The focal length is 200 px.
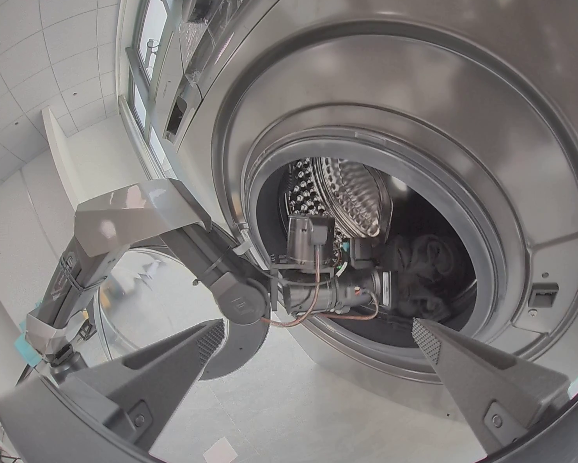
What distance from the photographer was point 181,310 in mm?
331

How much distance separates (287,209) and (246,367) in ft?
2.29

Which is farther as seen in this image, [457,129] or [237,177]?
[237,177]

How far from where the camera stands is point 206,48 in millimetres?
144

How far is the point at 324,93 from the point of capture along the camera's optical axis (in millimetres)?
118

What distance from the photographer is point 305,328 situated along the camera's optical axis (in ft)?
1.40

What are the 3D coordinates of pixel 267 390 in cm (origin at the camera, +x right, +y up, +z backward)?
(-8.5, -53.3, -58.6)

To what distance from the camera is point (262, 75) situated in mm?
137

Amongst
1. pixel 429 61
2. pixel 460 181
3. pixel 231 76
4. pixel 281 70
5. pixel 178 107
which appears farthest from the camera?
pixel 178 107

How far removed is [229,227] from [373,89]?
32.1cm

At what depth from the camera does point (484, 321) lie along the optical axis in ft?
0.40

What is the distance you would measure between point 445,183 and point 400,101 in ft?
0.18

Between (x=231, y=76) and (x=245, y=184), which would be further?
(x=245, y=184)

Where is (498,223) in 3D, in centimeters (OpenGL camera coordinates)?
(12.8, 0.3, -8.6)

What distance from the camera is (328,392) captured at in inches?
19.60

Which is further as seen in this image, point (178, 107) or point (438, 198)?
point (178, 107)

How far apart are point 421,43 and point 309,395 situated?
2.425 feet

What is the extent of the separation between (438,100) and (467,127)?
0.02 metres

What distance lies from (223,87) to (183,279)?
30.0 centimetres

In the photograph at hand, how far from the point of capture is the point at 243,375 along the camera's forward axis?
2.241 feet

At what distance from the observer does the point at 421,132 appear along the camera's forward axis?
9.4cm

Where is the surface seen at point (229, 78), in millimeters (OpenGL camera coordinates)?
(-59, 140, -157)

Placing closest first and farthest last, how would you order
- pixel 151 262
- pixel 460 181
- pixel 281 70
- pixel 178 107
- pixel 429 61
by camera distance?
pixel 429 61
pixel 460 181
pixel 281 70
pixel 178 107
pixel 151 262
